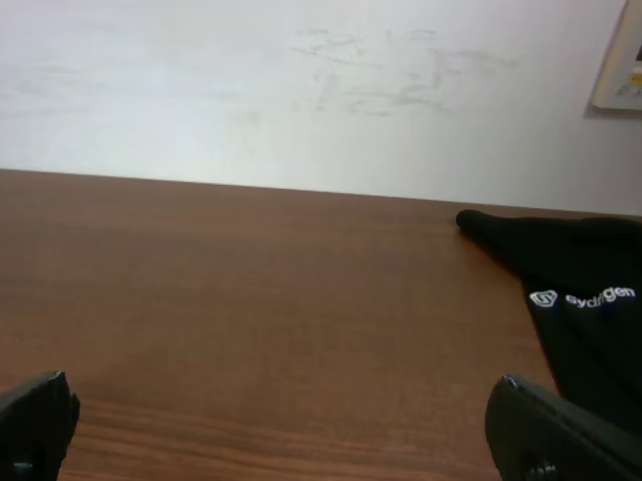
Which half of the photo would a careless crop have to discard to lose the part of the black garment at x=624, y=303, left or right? Right.
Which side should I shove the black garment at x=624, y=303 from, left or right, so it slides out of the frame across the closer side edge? Left.
